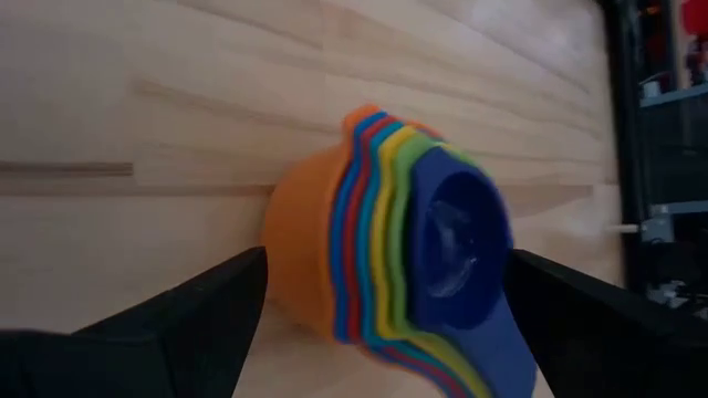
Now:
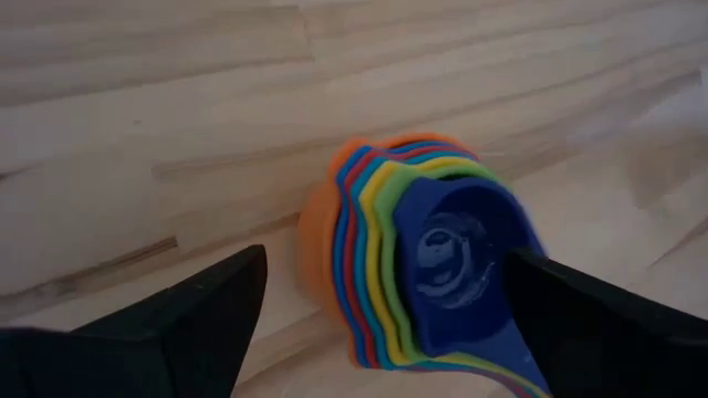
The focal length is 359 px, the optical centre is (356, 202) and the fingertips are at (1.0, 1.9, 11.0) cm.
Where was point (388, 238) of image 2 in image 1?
[401, 194]
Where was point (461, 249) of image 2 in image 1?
[444, 239]
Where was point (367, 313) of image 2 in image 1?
[363, 271]
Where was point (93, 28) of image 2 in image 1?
out of view
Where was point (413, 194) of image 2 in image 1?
[430, 159]
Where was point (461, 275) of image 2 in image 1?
[444, 264]
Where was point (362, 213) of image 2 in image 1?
[378, 165]
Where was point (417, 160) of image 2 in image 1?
[430, 138]
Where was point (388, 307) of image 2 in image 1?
[387, 268]
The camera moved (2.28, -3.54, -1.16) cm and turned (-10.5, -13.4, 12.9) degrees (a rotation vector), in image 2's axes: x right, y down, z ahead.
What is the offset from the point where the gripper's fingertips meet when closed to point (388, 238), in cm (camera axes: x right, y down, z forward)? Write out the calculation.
Match in image 1: (401, 194)
Lens distortion: small
Without the rotation = (401, 194) rotated by (10.5, 13.4, -12.9) degrees = (481, 104)
Parallax in y = 104 - 238 = -134 px
Pixels from centre = 104 - 202 = -98 px
Depth = (focal length * move down - pixels from centre * move ahead) / parallax = (359 * (-3.54) - (-98) * (-1.16)) / (-134) = (-1270.86 - 113.68) / (-134) = -1384.54 / (-134) = 10.3 cm
Right of the camera = (x - centre x) * depth / focal length = (388 - 356) * 10.3 / 359 = 0.9 cm
Down from the camera = (y - centre y) * depth / focal length = (238 - 202) * 10.3 / 359 = 1.0 cm
From the fingertips = (right, down, depth) - fingertips = (0.9, 1.0, 10.3) - (1.0, 1.9, 11.0) = (-0.1, -0.9, -0.7) cm
Between the fingers? maybe
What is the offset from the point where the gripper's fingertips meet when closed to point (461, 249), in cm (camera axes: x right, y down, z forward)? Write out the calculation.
Match in image 1: (444, 239)
Lens distortion: small
Without the rotation = (444, 239) rotated by (10.5, 13.4, -12.9) degrees = (539, 141)
Parallax in y = 141 - 249 = -108 px
Pixels from centre = 141 - 202 = -61 px
Depth = (focal length * move down - pixels from centre * move ahead) / parallax = (359 * (-3.54) - (-61) * (-1.16)) / (-108) = (-1270.86 - 70.76) / (-108) = -1341.62 / (-108) = 12.4 cm
Right of the camera = (x - centre x) * depth / focal length = (461 - 356) * 12.4 / 359 = 3.6 cm
Down from the camera = (y - centre y) * depth / focal length = (249 - 202) * 12.4 / 359 = 1.6 cm
From the fingertips = (right, down, depth) - fingertips = (3.6, 1.6, 12.4) - (1.0, 1.9, 11.0) = (2.6, -0.3, 1.4) cm
Between the fingers? maybe
